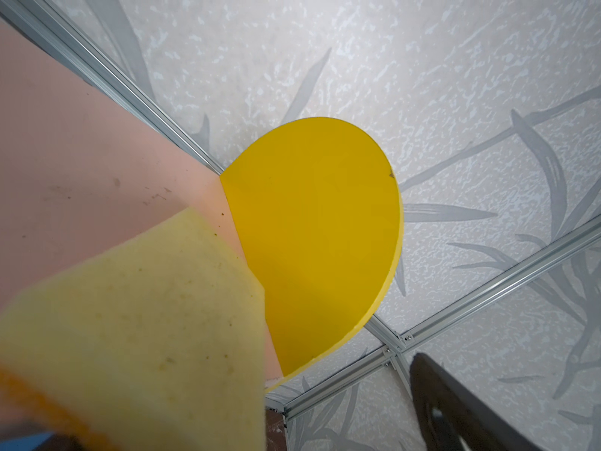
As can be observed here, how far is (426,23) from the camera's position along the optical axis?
32.2cm

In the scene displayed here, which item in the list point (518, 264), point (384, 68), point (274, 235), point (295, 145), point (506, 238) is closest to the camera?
point (274, 235)

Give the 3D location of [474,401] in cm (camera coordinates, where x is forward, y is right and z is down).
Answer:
(7.2, 4.7, 4.5)

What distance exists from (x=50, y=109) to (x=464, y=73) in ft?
1.49

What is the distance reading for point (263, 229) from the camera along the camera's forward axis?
0.22 meters

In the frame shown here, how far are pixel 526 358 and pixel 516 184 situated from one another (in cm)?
34.5

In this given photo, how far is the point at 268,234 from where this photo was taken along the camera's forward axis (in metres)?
0.21

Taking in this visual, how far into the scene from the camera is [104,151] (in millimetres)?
147

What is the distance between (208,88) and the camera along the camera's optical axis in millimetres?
303

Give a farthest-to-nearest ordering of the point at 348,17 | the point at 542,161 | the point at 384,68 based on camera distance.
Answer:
1. the point at 542,161
2. the point at 384,68
3. the point at 348,17

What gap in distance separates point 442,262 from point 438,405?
57.1 cm

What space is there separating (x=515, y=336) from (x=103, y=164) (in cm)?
78.9

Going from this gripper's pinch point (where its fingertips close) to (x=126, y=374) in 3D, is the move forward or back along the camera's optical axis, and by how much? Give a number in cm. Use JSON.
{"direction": "back", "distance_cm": 1.7}

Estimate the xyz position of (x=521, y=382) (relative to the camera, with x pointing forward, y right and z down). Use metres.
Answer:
(0.548, 0.449, 0.301)

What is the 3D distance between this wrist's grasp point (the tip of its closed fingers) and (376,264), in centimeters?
9.1

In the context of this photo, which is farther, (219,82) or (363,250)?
(219,82)

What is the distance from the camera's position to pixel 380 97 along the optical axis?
0.36 m

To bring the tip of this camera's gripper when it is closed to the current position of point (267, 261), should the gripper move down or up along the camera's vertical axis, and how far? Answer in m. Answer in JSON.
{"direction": "up", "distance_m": 0.023}

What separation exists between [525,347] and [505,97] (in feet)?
1.61

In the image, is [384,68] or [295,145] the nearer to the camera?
[295,145]

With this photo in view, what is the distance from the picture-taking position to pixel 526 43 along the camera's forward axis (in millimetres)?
360

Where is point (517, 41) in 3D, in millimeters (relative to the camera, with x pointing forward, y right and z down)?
(356, 288, -229)

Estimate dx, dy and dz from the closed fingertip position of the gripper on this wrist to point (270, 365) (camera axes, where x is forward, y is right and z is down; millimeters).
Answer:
(70, -13, 34)

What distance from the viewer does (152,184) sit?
16.8 cm

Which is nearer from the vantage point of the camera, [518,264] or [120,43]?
[120,43]

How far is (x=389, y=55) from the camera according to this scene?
33.2 cm

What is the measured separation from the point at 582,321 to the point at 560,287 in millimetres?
72
